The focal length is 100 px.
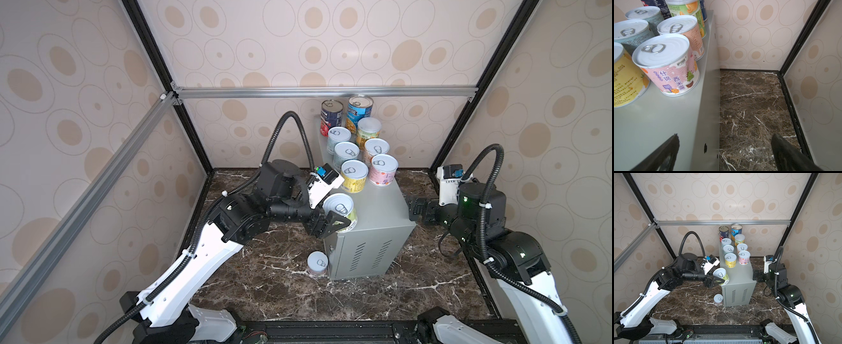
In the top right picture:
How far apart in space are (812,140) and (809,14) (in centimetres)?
54.4

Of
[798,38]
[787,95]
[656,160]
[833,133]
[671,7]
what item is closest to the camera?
[656,160]

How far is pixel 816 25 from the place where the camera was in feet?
1.464

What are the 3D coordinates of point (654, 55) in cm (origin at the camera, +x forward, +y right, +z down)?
(12.5, -9.8, -3.7)

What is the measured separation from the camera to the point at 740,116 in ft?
1.613

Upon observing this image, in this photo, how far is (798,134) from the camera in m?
0.464

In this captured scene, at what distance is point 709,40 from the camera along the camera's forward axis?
0.856 feet

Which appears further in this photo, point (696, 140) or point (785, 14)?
point (785, 14)

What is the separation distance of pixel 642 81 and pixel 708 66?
0.418 ft

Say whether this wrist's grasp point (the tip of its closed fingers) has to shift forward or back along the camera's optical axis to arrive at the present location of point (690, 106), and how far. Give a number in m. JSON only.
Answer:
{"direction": "forward", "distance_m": 0.052}

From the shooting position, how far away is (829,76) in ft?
1.252

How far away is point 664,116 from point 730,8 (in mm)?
504

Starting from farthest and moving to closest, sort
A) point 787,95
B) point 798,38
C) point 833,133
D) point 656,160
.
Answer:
1. point 787,95
2. point 798,38
3. point 833,133
4. point 656,160

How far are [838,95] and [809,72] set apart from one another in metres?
0.161

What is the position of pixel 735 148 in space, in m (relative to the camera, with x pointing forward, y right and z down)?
(0.411, 0.034, 0.253)

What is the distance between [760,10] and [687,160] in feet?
1.854

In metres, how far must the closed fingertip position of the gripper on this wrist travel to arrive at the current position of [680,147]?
0.062

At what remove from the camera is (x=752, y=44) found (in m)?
0.577

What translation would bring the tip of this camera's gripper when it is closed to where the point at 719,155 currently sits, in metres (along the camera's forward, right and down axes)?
(0.285, -0.033, 0.211)

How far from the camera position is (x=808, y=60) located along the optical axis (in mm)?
488

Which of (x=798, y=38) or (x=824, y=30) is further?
(x=798, y=38)

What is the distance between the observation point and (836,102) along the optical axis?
0.351 metres

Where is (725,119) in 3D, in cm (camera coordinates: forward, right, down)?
(48.4, -1.3, 16.0)

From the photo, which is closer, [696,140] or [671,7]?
[696,140]

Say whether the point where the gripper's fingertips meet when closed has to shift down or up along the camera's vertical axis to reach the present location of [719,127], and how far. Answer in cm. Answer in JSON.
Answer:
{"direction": "down", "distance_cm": 13.8}

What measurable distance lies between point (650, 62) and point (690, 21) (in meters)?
0.119

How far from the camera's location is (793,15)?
0.452 meters
